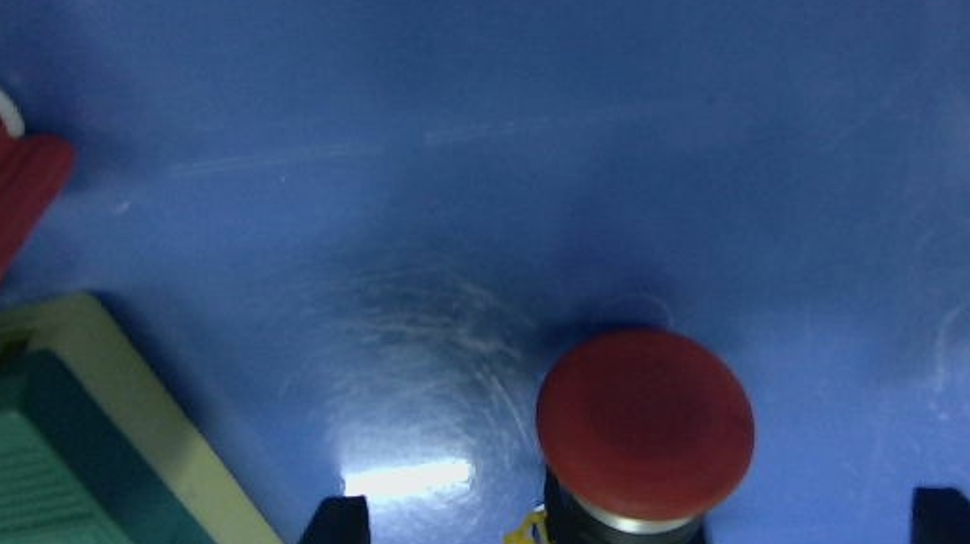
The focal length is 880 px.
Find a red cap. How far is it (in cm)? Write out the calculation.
Pixel: (646, 422)
Edges: (537, 424), (753, 424)
Apparent size = 753 - 537 = 216 px
Real size ≈ 3.6 cm
Distance from the camera = focal length × real size / apparent size = 880 × 3.6 / 216 = 14.7 cm
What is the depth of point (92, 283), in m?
0.154
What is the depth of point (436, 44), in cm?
13.0
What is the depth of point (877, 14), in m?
0.130
